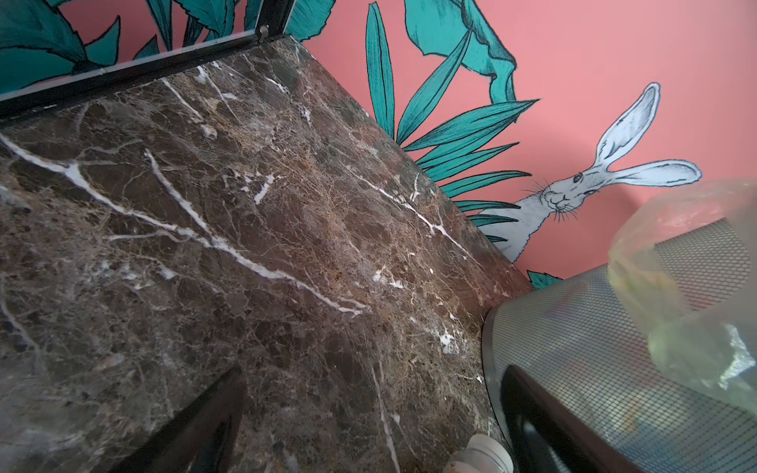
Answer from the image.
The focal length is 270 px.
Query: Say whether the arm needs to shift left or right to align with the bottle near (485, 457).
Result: right
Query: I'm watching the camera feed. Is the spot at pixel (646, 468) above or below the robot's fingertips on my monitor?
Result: below
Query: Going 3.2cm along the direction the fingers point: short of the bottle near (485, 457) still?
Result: yes
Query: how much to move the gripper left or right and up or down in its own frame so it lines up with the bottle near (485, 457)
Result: right 10.1cm and down 18.4cm
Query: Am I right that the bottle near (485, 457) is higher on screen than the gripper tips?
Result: no
